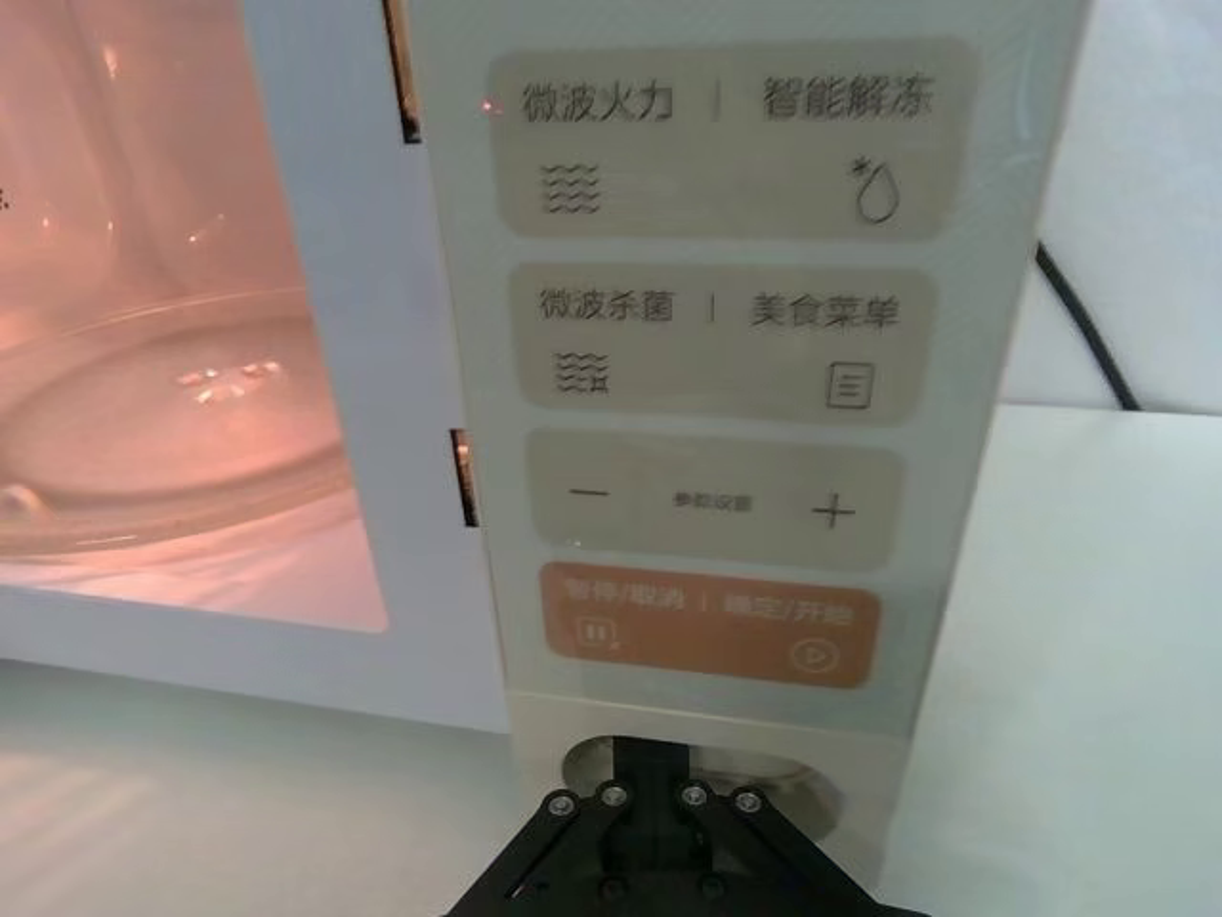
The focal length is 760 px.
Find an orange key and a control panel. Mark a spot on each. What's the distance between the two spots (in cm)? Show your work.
Orange key: at (707, 633), depth ~ 13.5 cm
Control panel: at (707, 381), depth ~ 11.0 cm
Difference in the image plane ~ 4.3 cm
Depth difference = 13.5 - 11.0 = 2.5 cm
Straight-line distance = sqrt(difference in the image plane**2 + depth difference**2) = sqrt(4.3**2 + 2.5**2) = 5.0 cm
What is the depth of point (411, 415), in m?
0.126
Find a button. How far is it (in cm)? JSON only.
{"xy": [793, 789], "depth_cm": 16.2}
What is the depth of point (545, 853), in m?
0.131
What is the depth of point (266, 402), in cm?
30.7
